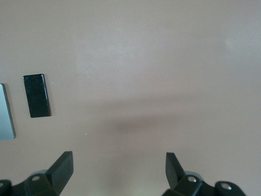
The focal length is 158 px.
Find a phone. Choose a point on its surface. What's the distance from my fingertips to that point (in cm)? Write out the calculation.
Where the fingertips would meet: pixel (121, 156), depth ~ 16.4 cm
Phone: pixel (36, 95), depth ~ 57.4 cm
Ahead = object depth - fingertip depth = 57.4 - 16.4 = 41.0 cm
Right of the fingertips ~ -33.6 cm
Down from the fingertips ~ -7.0 cm
Total distance = sqrt(ahead**2 + right**2 + down**2) = sqrt(41.0**2 + (-33.6)**2 + (-7.0)**2) = 53.5 cm
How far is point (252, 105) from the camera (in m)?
0.611
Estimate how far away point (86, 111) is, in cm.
59.3
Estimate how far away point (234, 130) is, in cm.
62.5
